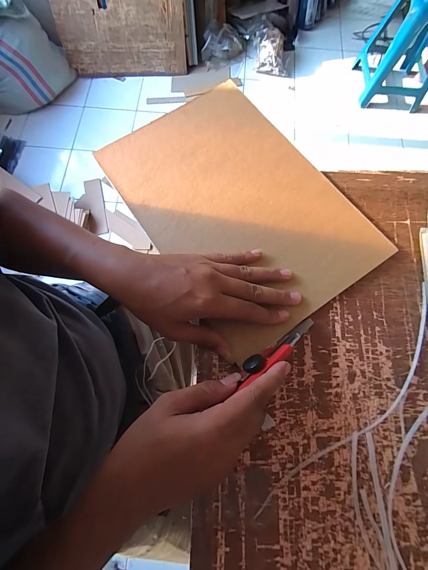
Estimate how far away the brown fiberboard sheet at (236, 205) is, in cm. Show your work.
Endpoints: (180, 105), (320, 308)
Real span ≈ 31.6 cm
Span in pixels = √((320 - 180)² + (308 - 105)²) = 247 px
Focal length ≈ 270 px
Distance from the camera = focal length × real span / span in pixels = 270 × 31.6 / 247 = 34.5 cm
